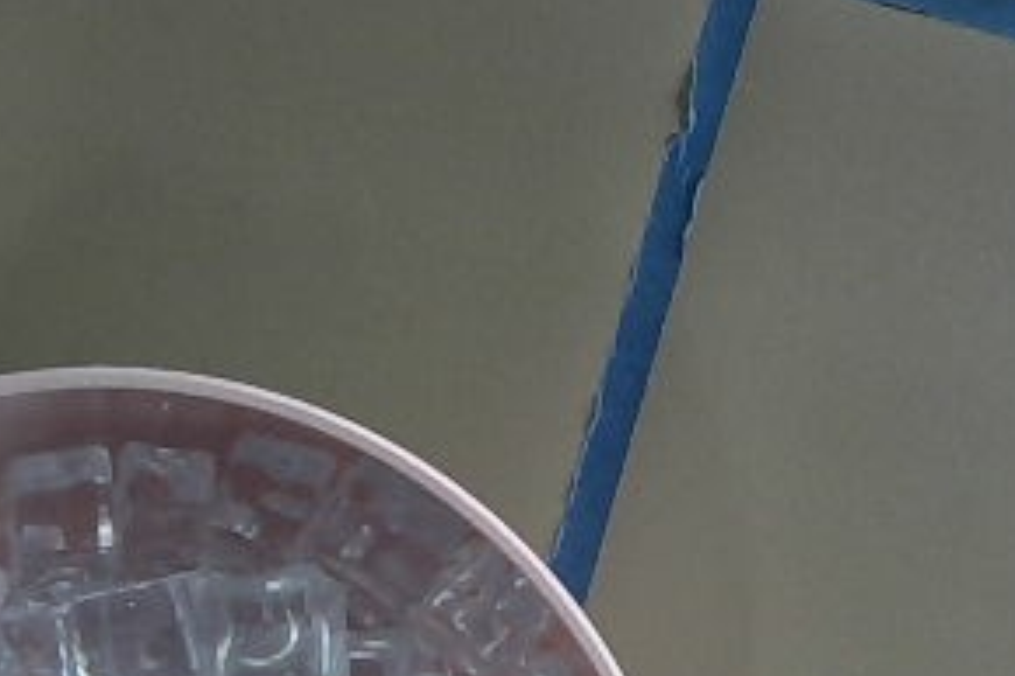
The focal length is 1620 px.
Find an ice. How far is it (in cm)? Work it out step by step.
Position in the image: (61, 527)
Opposite edges: (54, 451), (62, 588)
Span in the image = sqrt((62 - 54)^2 + (588 - 451)^2) = 137 px
True span: about 2.7 cm
Depth = focal length * true span / span in the image = 1620 * 2.7 / 137 = 31.9 cm
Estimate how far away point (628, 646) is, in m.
0.369
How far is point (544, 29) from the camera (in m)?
0.365
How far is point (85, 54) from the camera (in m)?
0.370
